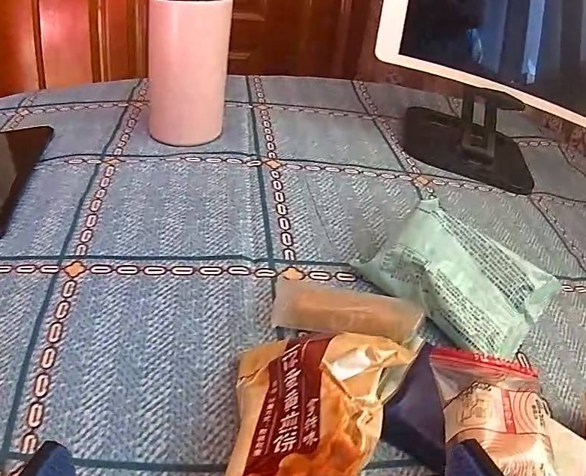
1. Which of the spot at x=34, y=246 or the spot at x=279, y=174 is the shorter distance from the camera? Use a full sentence.
The spot at x=34, y=246 and the spot at x=279, y=174 differ in depth, and the closer of them is the spot at x=34, y=246.
2. Which of the spot at x=182, y=35 or the spot at x=101, y=227 is the shorter distance from the camera? Use a full sentence.
The spot at x=182, y=35 and the spot at x=101, y=227 differ in depth, and the closer of them is the spot at x=101, y=227.
3. Which of the spot at x=10, y=320 or the pink flask at pixel x=185, y=49 is the shorter distance from the camera? Use a full sentence.
The spot at x=10, y=320 and the pink flask at pixel x=185, y=49 differ in depth, and the closer of them is the spot at x=10, y=320.
